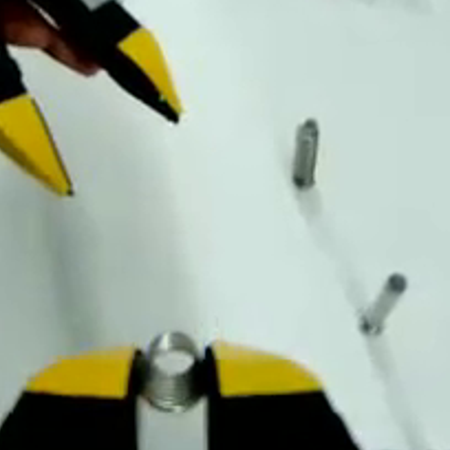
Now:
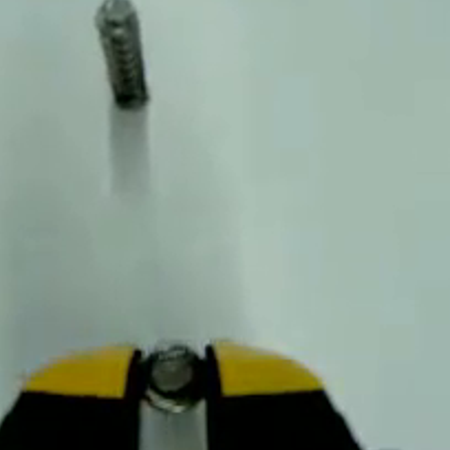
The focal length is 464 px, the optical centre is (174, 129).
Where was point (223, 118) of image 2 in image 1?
[359, 184]
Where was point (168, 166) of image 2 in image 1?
[336, 215]
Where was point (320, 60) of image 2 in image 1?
[405, 141]
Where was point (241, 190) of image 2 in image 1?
[380, 222]
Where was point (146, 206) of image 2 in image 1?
[330, 239]
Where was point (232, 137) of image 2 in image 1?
[367, 194]
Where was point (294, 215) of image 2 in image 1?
[413, 230]
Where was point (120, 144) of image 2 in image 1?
[303, 208]
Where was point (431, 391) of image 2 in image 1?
out of view
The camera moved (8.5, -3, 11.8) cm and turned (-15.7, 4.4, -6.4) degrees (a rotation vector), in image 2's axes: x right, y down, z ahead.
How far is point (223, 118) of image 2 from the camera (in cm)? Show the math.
Match in image 1: (359, 184)
Lens distortion: too large to triangulate
Depth ≈ 20.2 cm
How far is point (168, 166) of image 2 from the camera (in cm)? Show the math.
Match in image 1: (336, 215)
Lens distortion: too large to triangulate
Depth ≈ 19.1 cm
